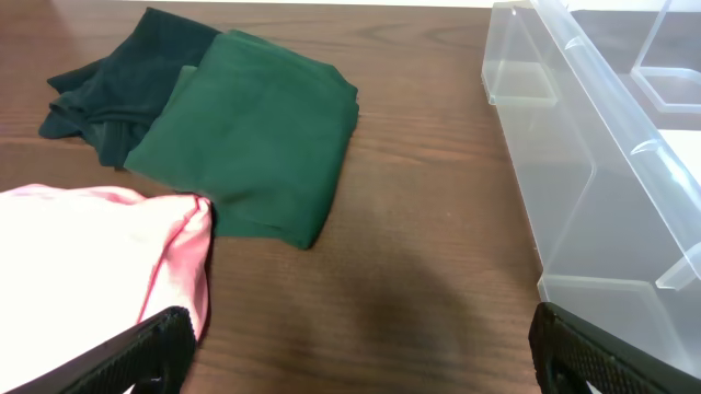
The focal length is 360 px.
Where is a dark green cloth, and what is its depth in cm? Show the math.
Position in the image: (244, 143)
Edges: (166, 109), (339, 174)
Span in the image = sqrt((339 - 166)^2 + (174 - 109)^2) = 185 px
True span: about 12.5 cm
Depth = focal length * true span / span in the image = 360 * 12.5 / 185 = 24.3 cm
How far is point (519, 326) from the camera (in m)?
0.217
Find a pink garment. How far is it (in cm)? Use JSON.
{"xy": [103, 246], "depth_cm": 20.1}
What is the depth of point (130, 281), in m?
0.188
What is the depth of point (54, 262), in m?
0.193
